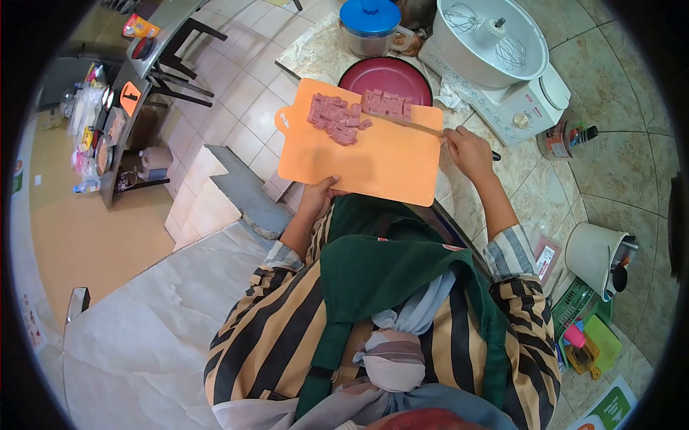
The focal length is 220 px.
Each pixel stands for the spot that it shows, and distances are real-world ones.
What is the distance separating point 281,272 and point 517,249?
430 millimetres

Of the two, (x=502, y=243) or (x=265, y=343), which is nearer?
(x=265, y=343)

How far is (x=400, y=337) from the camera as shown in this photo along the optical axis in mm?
147

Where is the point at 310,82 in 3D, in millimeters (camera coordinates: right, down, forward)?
(-82, -307, 395)

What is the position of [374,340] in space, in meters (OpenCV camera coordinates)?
(0.020, 0.087, 0.151)

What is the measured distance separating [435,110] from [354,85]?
0.654 feet

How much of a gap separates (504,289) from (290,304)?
31.0 centimetres

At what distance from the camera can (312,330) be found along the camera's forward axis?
18.8 cm

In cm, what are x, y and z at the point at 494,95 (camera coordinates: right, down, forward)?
(33.8, -30.5, 35.9)

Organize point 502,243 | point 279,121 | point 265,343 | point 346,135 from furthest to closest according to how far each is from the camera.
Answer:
point 346,135 > point 279,121 > point 502,243 > point 265,343

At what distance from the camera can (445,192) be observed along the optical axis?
1.690ft

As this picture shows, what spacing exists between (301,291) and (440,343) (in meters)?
0.155

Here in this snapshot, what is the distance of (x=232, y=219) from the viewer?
0.915 m

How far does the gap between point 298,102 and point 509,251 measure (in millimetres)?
483

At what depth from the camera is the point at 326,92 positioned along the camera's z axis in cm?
41.5

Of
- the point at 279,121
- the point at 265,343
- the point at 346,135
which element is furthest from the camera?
the point at 346,135

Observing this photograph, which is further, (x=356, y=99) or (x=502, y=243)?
(x=356, y=99)

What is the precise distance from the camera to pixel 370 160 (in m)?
0.460

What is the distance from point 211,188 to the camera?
0.881 metres

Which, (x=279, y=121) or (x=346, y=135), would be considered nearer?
(x=279, y=121)

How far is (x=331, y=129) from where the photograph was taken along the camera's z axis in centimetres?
42.7

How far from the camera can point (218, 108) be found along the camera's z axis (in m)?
1.224

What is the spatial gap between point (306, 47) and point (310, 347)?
2.143 ft
